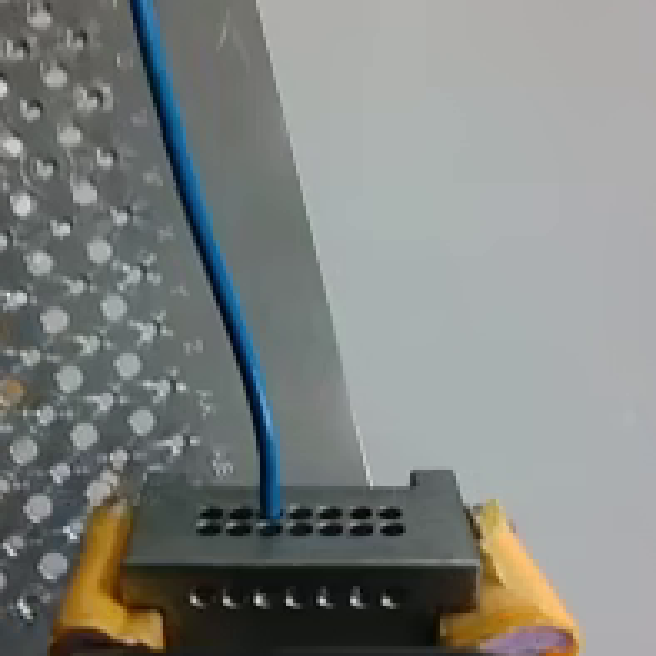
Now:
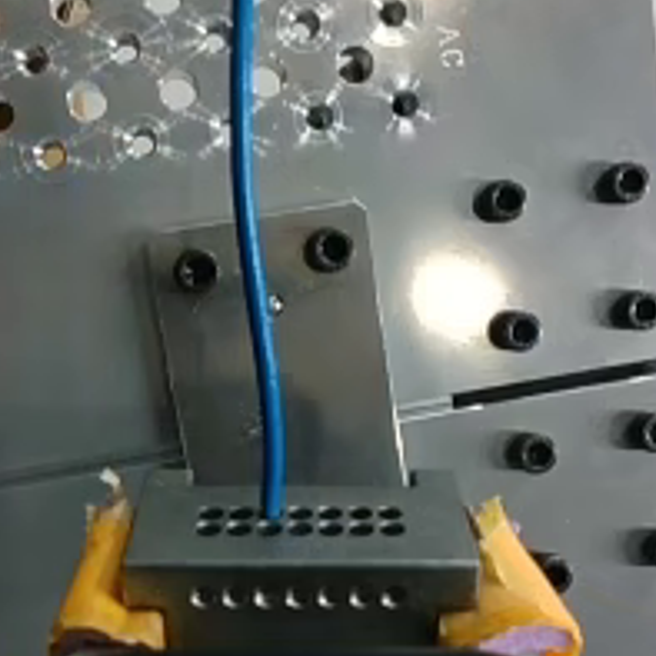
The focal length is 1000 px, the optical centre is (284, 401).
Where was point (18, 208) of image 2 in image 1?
out of view
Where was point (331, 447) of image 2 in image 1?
out of view
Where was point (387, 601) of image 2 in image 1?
moved
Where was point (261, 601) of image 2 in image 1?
moved
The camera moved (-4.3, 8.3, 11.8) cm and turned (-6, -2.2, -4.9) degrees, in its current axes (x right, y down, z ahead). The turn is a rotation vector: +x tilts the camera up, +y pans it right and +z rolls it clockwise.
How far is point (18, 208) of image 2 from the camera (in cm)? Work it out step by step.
Same point in image 1: out of view, so can't triangulate
Estimated depth ~ 22.0 cm
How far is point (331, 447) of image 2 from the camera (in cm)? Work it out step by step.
Same point in image 1: out of view, so can't triangulate
Estimated depth ~ 23.1 cm
